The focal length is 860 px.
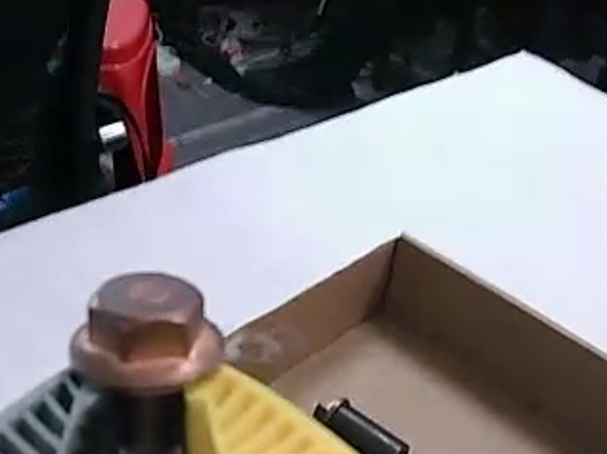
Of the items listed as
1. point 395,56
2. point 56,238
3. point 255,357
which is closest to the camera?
point 255,357

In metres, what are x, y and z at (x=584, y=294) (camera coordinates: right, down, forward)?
(0.198, 0.047, 0.652)

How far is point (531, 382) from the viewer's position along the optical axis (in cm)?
53.3

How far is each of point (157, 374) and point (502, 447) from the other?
0.435 m

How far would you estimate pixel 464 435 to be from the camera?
1.713ft

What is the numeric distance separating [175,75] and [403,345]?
6.466ft

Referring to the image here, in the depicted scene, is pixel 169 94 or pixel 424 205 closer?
pixel 424 205

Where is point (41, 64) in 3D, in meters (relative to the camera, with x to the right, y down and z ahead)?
(-0.268, -0.167, 0.859)

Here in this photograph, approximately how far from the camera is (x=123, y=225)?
65.3 cm

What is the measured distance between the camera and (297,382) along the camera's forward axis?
543 millimetres

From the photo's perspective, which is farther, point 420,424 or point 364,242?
point 364,242

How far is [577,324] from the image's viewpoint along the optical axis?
625mm

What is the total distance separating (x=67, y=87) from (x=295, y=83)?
5.077ft

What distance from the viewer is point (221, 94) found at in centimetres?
236.0

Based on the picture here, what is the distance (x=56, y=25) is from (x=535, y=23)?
1.350m

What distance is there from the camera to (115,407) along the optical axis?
12.0 cm

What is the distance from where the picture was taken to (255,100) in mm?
2337
